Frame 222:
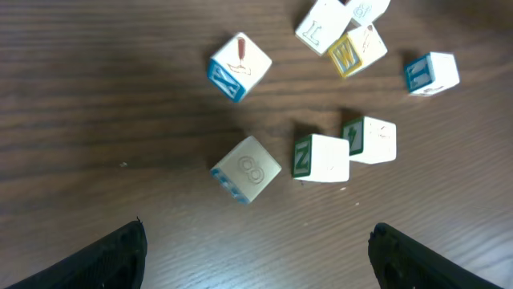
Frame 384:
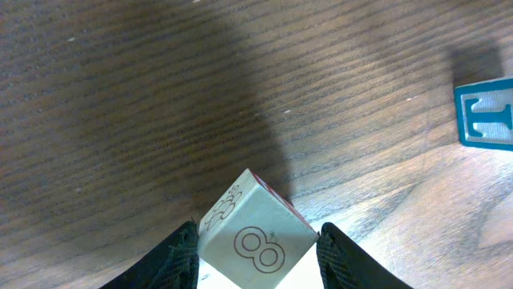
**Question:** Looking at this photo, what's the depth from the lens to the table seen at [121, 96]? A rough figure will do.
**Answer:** Roughly 10 centimeters from the viewpoint.

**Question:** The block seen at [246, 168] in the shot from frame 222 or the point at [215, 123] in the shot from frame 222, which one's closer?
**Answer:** That's the block seen at [246, 168] in the shot from frame 222.

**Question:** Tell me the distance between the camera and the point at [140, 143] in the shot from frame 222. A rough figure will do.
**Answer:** It's 17 centimeters away.

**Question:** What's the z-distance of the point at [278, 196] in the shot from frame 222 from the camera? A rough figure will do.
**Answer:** 20 centimeters.

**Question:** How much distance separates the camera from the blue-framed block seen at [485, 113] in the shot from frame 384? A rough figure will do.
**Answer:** 11 centimeters from the camera.

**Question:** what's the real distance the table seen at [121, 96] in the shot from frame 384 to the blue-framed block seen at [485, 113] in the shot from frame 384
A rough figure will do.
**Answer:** I'd say 16 centimeters.

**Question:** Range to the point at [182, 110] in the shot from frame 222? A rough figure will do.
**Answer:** 19 centimeters.

